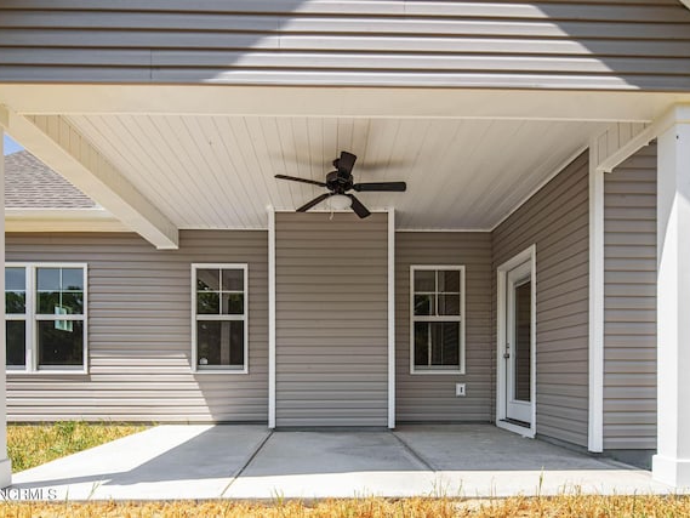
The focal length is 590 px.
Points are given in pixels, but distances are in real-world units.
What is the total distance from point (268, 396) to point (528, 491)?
425 centimetres

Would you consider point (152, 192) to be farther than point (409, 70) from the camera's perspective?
Yes

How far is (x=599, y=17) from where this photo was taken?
3.34 m

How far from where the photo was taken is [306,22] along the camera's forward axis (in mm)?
3290

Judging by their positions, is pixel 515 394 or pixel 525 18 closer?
pixel 525 18

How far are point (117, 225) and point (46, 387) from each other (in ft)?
7.32

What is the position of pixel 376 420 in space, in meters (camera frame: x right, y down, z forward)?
(0.35, 1.82, 6.66)

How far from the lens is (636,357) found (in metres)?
4.38

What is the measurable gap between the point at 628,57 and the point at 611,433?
2638 mm

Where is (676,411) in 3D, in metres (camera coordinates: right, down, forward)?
(1.90, 0.88, 3.41)

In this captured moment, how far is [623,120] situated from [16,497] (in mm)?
4165

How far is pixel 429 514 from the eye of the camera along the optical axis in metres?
2.96

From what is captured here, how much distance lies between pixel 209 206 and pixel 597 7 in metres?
4.44

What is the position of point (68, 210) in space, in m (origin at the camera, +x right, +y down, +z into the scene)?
(-3.33, -0.58, 7.04)

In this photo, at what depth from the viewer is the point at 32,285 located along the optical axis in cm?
740

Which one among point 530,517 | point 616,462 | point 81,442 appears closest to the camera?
point 530,517

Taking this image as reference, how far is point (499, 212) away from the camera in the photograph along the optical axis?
6.89 meters

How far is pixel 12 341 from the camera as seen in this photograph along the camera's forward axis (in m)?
7.43

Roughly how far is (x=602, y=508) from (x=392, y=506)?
1.08 metres

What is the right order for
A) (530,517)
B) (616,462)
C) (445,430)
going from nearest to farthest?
(530,517), (616,462), (445,430)

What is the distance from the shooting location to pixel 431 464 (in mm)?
4285

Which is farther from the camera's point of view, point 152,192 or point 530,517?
point 152,192

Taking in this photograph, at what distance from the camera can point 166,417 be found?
7.38 metres
